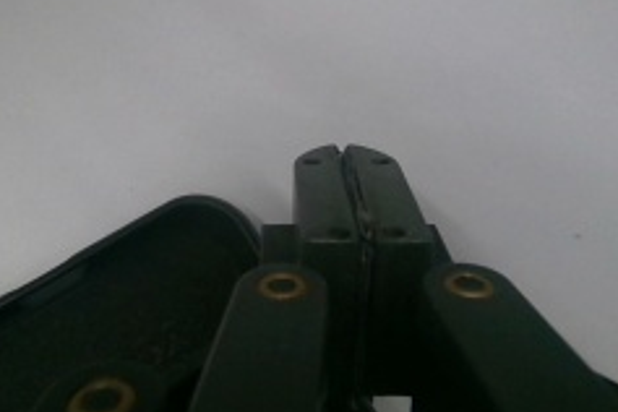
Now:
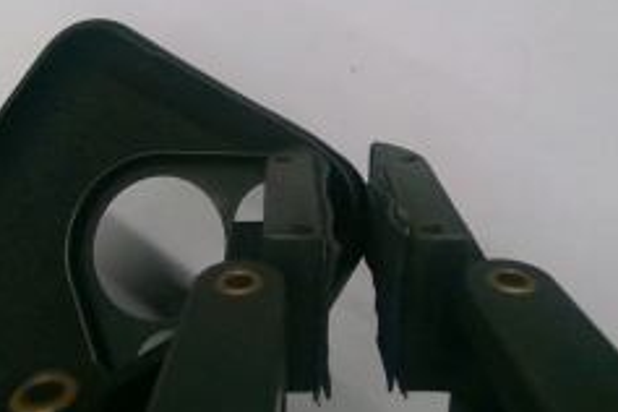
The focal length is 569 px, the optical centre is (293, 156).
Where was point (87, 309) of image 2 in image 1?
moved
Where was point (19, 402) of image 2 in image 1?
on the gripper
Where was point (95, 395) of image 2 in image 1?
on the gripper
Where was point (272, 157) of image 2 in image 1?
on the gripper
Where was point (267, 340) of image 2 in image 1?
on the gripper
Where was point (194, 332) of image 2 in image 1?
on the gripper
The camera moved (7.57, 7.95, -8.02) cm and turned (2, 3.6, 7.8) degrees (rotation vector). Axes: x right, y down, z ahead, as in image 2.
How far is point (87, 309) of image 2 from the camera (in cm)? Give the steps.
Match in image 1: it moved, so can't triangulate
Depth ≈ 9.1 cm
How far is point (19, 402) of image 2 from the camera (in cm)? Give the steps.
Match in image 1: it moves with the camera, so can't triangulate
Depth ≈ 5.5 cm
